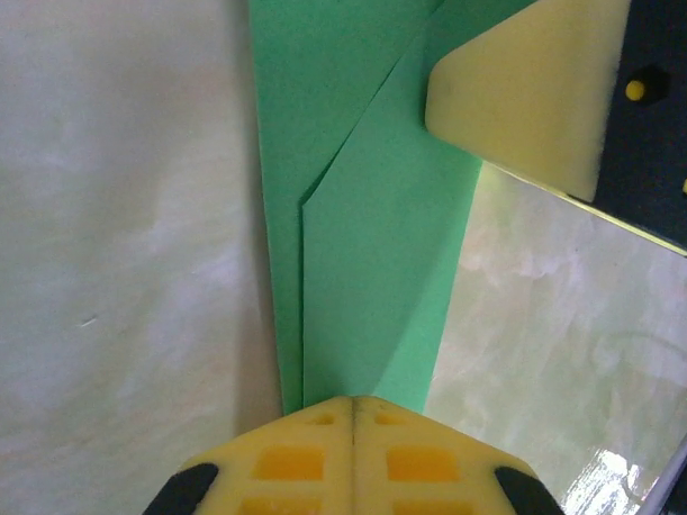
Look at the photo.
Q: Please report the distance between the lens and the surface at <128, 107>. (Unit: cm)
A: Somewhere near 6.3 cm.
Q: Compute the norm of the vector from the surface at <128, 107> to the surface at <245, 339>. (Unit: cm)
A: 4.2 cm
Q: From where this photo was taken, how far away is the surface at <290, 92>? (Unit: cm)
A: It's about 7.7 cm away.
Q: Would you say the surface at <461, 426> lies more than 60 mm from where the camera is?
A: yes
